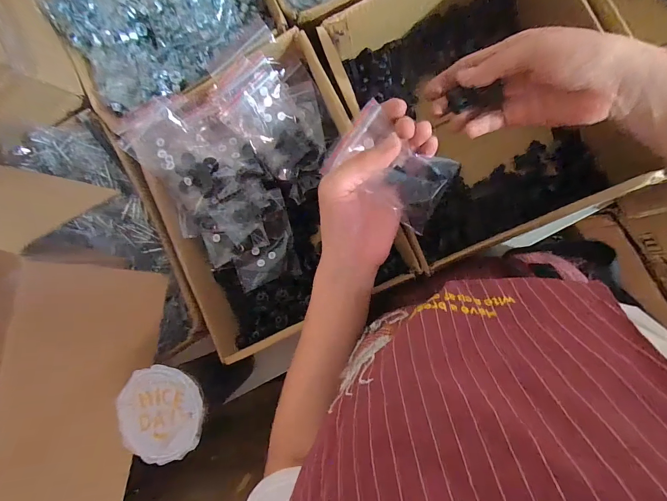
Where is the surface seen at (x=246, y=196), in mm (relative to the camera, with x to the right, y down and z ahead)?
(-110, -68, 420)

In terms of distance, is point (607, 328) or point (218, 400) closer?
point (607, 328)

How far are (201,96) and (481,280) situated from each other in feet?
1.218

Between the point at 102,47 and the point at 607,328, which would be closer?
the point at 607,328

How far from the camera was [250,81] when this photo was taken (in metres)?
0.394

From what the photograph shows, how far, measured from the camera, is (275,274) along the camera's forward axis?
445 mm

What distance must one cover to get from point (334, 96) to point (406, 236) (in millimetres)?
177

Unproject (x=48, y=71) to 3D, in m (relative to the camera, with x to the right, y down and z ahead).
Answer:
(-0.336, -0.211, 0.390)

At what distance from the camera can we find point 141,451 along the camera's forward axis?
33.2 centimetres

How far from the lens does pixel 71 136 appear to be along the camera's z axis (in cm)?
43.4

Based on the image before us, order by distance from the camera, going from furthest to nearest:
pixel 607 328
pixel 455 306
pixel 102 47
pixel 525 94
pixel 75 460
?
pixel 102 47
pixel 75 460
pixel 525 94
pixel 455 306
pixel 607 328

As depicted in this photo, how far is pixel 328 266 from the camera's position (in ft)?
0.971

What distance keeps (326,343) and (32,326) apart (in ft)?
0.874

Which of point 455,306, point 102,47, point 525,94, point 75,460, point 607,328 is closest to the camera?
point 607,328

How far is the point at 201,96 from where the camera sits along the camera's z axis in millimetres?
396

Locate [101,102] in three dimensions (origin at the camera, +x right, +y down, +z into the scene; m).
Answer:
(-0.299, -0.191, 0.426)

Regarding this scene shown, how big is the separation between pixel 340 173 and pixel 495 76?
0.156 metres

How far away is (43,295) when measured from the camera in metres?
0.308

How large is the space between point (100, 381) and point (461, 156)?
54.3 cm

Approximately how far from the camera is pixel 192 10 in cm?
40.1

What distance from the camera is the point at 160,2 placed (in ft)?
1.328

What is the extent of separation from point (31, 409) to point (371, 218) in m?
0.370

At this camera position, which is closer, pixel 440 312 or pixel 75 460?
pixel 440 312
